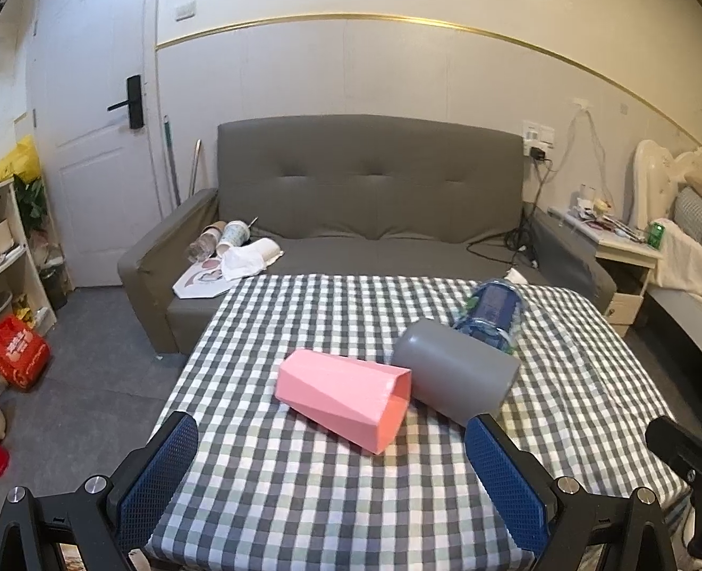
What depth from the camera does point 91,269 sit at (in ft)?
4.634

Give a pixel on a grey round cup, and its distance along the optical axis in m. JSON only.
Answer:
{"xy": [455, 376], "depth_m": 0.234}

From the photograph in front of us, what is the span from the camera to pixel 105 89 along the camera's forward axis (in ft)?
3.171

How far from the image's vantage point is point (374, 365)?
0.242 metres

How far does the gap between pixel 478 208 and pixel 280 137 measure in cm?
75.7

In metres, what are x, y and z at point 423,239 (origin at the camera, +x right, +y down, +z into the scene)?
(0.263, -0.170, 1.170)

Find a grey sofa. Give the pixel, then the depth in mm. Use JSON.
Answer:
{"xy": [370, 198], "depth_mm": 1138}

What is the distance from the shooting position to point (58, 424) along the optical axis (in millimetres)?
688

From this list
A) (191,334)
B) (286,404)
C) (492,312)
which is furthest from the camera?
(191,334)

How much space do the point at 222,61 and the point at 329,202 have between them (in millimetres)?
737

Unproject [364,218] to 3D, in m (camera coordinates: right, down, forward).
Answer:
(0.049, -0.241, 1.159)

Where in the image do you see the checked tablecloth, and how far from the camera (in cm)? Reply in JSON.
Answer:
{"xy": [316, 490], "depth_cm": 19.9}

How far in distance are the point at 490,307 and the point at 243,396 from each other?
252mm

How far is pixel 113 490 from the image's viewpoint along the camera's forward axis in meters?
0.052

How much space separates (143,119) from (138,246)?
73.2 cm

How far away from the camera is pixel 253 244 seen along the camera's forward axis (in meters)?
0.993

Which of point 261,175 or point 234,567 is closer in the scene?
point 234,567

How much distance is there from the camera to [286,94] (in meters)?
1.078

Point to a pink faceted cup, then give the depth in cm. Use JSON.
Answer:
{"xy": [346, 397], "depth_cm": 21.6}

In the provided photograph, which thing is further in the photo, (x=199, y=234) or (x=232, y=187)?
(x=232, y=187)

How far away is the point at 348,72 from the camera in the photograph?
1.040m
